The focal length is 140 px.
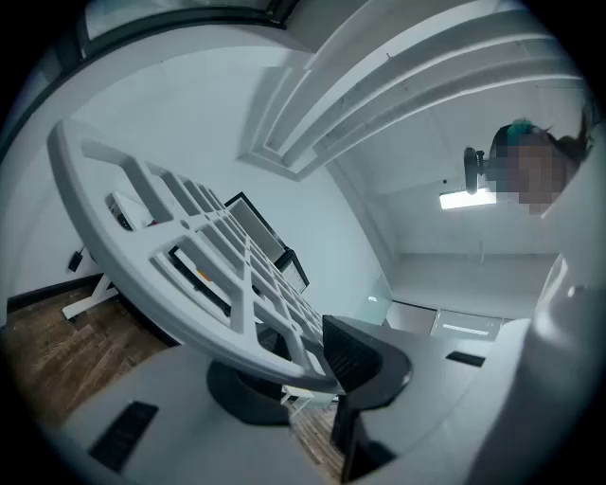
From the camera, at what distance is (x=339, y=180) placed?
187.6cm

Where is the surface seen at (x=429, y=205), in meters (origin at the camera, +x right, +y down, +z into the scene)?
(1.830, -0.577, 1.658)

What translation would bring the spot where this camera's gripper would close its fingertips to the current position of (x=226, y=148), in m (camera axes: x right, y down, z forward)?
(-0.591, -0.776, 0.763)

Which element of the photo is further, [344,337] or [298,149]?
[298,149]

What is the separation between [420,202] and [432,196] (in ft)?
0.64

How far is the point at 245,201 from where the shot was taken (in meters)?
0.68

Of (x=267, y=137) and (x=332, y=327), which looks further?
(x=267, y=137)

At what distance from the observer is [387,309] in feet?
7.84

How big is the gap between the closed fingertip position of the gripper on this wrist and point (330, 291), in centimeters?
166.7

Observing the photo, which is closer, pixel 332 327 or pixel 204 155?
pixel 332 327

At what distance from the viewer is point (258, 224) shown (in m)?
0.76

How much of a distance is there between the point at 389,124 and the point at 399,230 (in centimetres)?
222.7

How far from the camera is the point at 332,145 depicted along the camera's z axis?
0.95m

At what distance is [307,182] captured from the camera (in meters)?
1.55

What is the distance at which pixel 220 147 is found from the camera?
805mm

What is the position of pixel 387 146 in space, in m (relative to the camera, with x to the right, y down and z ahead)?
(1.055, -1.247, 1.447)

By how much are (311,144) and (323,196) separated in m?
0.69

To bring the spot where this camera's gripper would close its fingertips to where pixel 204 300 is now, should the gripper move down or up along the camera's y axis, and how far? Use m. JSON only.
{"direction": "down", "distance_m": 0.203}

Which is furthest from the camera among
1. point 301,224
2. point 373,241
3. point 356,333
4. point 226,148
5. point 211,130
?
point 373,241

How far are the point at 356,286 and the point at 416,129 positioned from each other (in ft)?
6.98

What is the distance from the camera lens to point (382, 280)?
2297 mm

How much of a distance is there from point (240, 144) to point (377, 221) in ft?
7.65

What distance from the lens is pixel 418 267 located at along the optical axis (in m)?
2.33

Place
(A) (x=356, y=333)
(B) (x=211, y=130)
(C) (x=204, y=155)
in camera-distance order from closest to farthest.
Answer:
(A) (x=356, y=333) → (B) (x=211, y=130) → (C) (x=204, y=155)

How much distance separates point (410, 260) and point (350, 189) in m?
1.97

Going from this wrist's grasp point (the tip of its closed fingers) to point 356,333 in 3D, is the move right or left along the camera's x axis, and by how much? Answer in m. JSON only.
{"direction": "right", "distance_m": 0.021}

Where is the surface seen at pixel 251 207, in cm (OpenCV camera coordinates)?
(-27.1, -18.6, 69.0)
